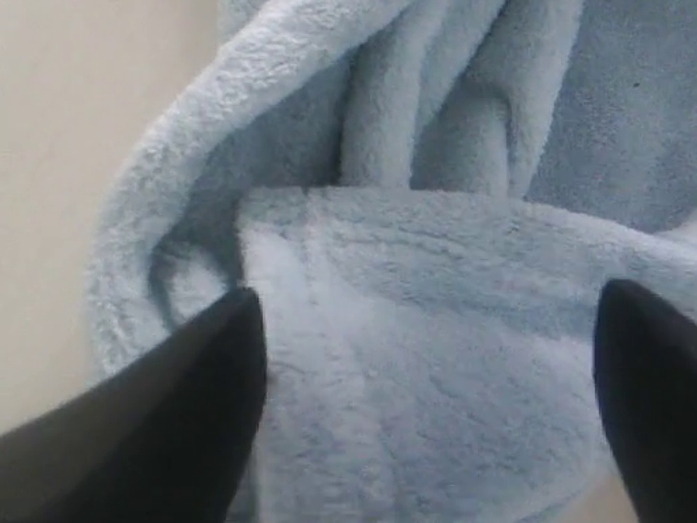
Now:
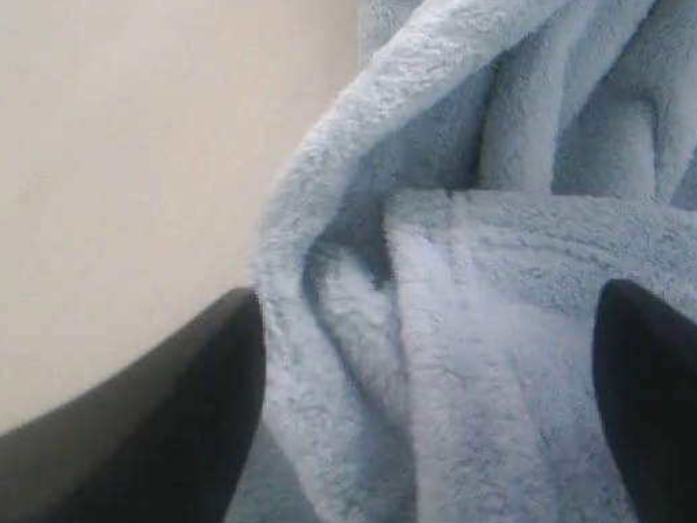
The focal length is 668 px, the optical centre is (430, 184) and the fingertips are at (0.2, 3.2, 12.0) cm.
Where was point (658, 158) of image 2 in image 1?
[511, 154]
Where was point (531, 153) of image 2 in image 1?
[388, 149]
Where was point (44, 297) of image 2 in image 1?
out of view
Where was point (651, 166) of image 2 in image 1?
[504, 161]
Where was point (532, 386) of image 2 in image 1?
[377, 378]
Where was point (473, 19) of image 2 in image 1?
[316, 16]
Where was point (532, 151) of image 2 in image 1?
[389, 148]
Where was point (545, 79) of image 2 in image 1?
[399, 77]
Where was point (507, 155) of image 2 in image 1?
[365, 152]
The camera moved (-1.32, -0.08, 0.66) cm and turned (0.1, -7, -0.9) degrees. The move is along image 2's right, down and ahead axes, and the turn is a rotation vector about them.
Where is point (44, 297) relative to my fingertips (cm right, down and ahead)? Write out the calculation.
Same point in image 1: out of view, so can't triangulate
Depth ≈ 21.5 cm
Right of the camera = (x - centre x) × depth / focal length = (44 - 430) × 21.5 / 668 = -12.4 cm
Down from the camera = (y - centre y) × depth / focal length = (297 - 184) × 21.5 / 668 = 3.6 cm
From the fingertips = (right, down, depth) - fingertips = (-12.4, 3.6, 21.5) - (0.2, 3.2, 12.0) = (-12.6, 0.4, 9.5) cm
Between the fingers? no
